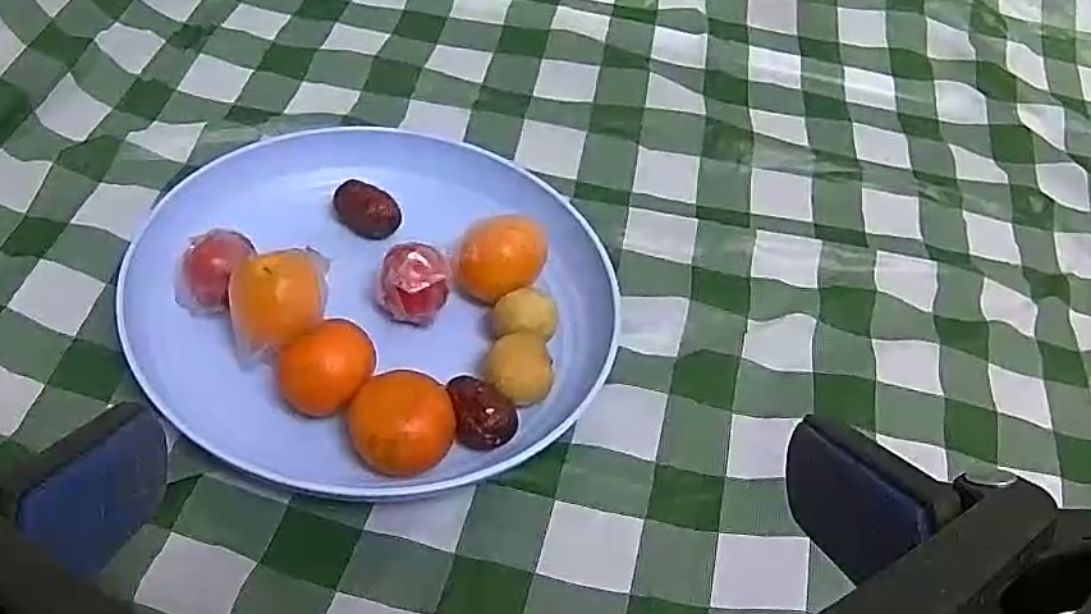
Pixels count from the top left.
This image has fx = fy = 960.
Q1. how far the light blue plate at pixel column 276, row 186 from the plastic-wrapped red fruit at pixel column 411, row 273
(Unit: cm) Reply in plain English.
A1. The 3D distance between the light blue plate at pixel column 276, row 186 and the plastic-wrapped red fruit at pixel column 411, row 273 comes to 9.4 cm.

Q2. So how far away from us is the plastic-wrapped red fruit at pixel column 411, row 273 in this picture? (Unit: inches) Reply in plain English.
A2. The plastic-wrapped red fruit at pixel column 411, row 273 sits 14.9 in from the camera.

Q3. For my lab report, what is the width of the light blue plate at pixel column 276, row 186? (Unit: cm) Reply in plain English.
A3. The width across the light blue plate at pixel column 276, row 186 works out to 20.0 cm.

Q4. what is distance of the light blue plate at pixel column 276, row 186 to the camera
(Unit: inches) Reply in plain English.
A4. Measured from the camera, the light blue plate at pixel column 276, row 186 is 17.1 in away.

